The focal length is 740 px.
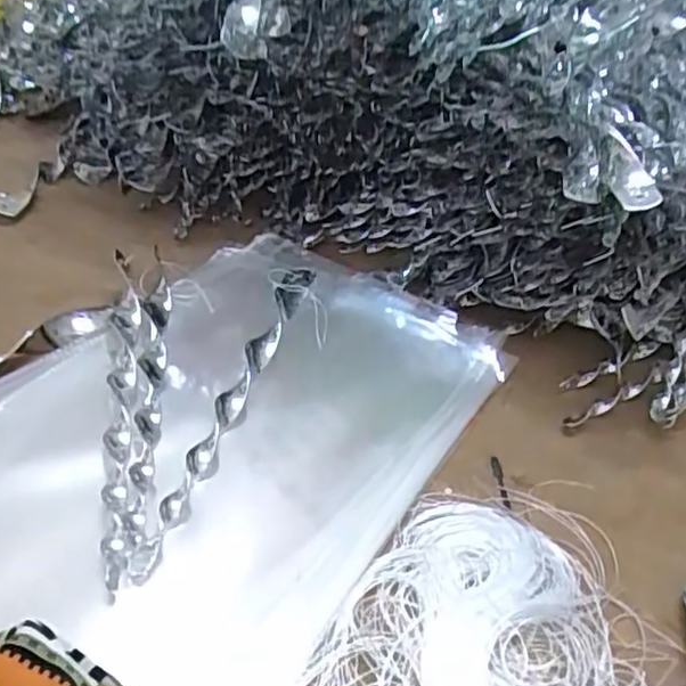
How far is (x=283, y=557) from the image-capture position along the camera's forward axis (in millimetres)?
391

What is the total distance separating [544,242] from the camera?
1.970 feet

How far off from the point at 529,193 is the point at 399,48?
16.6 cm

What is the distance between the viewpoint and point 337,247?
0.633 m

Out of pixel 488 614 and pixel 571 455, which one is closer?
pixel 488 614

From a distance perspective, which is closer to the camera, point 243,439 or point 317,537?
point 317,537

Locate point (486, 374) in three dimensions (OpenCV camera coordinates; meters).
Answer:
(0.100, 0.022, 0.516)

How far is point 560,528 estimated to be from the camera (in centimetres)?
42.6

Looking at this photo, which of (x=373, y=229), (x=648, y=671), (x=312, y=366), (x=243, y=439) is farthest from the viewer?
(x=373, y=229)

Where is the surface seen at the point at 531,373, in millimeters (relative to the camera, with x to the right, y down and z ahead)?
(139, 22, 541)

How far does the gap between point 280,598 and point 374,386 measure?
6.61 inches

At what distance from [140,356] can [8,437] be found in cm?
9.7

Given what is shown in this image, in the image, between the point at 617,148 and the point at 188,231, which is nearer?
the point at 617,148

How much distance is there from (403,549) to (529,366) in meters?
0.207

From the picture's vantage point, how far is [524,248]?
0.601m

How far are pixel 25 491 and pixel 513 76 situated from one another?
465mm

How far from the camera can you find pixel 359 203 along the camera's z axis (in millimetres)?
636

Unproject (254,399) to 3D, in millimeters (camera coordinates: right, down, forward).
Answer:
(-56, 36, 474)

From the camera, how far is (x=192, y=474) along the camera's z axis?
407 mm

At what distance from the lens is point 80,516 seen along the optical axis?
376mm

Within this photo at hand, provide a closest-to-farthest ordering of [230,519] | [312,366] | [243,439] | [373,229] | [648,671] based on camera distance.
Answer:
[648,671]
[230,519]
[243,439]
[312,366]
[373,229]

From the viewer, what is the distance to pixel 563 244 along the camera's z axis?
0.606 meters

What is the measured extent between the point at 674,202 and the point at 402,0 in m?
0.257
